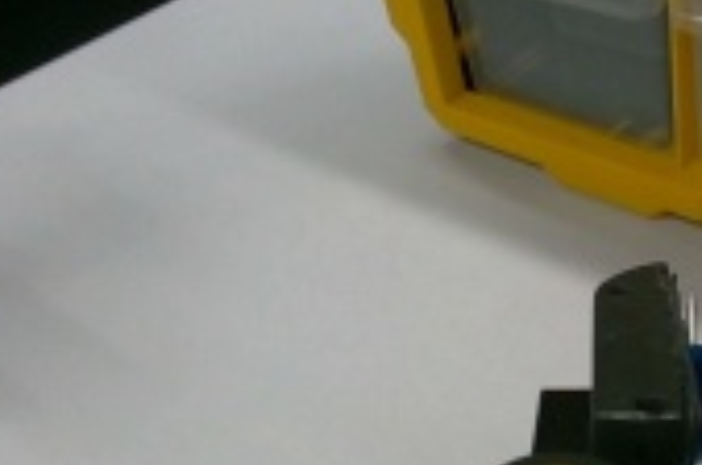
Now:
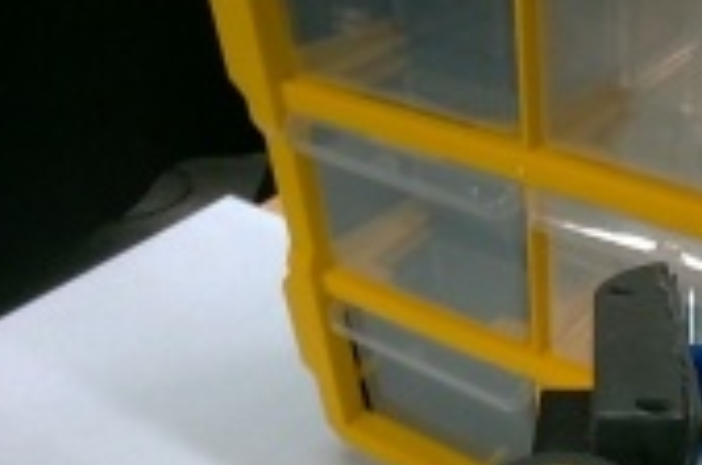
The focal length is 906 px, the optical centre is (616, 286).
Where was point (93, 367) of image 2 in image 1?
[174, 84]
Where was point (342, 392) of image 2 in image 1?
[440, 63]
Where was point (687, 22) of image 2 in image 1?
out of view
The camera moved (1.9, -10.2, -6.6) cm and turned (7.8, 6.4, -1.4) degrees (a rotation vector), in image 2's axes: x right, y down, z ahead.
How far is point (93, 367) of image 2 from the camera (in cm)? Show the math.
In image 1: (174, 84)
Lens distortion: small
Corrected for the turn = (174, 84) rotated by (-7.8, -6.4, 1.4) degrees = (57, 190)
Shift in y = 190 - 367 = -177 px
Pixels from centre = 190 - 286 = -96 px
Depth = (focal length * move down - pixels from centre * move ahead) / shift = (906 * (-10.2) - (-96) * (-6.6)) / (-177) = (-9241.2 - 633.6) / (-177) = -9874.8 / (-177) = 55.8 cm
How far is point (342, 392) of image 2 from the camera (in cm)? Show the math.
In image 1: (440, 63)
Lens distortion: small
Corrected for the turn = (440, 63) rotated by (-7.8, -6.4, 1.4) degrees = (342, 181)
Shift in y = 181 - 392 = -211 px
Pixels from centre = 181 - 286 = -105 px
Depth = (focal length * move down - pixels from centre * move ahead) / shift = (906 * (-10.2) - (-105) * (-6.6)) / (-211) = (-9241.2 - 693) / (-211) = -9934.2 / (-211) = 47.1 cm
